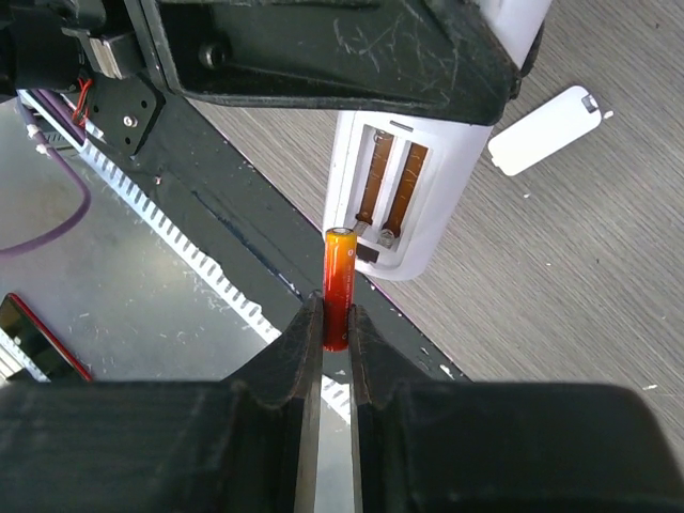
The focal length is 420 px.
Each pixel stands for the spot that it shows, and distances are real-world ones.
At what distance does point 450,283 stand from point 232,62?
239 mm

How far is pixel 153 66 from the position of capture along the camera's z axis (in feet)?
0.335

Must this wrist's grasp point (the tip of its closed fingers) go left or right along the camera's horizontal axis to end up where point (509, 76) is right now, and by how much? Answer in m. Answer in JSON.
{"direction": "right", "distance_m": 0.037}

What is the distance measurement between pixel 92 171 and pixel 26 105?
0.091 m

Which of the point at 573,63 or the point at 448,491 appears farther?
the point at 573,63

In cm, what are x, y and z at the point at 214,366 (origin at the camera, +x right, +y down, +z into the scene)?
(-13.6, 11.6, 43.9)

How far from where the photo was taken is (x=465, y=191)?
28.0 centimetres

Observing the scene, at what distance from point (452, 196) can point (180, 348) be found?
402 mm

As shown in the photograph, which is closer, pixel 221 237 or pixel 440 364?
pixel 440 364

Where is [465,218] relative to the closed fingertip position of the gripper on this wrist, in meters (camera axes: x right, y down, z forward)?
(0.086, -0.044, 0.137)

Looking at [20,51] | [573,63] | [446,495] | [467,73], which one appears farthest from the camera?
[20,51]

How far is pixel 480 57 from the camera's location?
85mm

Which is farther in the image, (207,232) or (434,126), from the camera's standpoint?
(207,232)

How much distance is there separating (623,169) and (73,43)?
407 mm

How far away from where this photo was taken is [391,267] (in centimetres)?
15.2

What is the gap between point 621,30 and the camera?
0.718ft

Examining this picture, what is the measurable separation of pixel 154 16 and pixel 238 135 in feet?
0.800

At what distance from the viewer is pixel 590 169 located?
0.248 m

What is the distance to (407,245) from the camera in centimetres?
14.3

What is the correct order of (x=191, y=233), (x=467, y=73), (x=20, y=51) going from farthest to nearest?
1. (x=191, y=233)
2. (x=20, y=51)
3. (x=467, y=73)

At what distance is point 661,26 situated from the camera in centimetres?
21.3

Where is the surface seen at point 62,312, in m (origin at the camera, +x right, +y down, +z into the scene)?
(-0.344, 0.069, 0.507)

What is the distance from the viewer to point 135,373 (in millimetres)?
497

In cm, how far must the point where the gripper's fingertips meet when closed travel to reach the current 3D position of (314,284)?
20.5

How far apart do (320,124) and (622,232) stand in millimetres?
209

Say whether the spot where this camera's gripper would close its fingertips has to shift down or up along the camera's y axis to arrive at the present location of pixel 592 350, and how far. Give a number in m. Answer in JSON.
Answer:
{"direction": "down", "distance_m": 0.047}

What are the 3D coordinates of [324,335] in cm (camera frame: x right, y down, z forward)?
(-0.6, 2.6, 13.9)
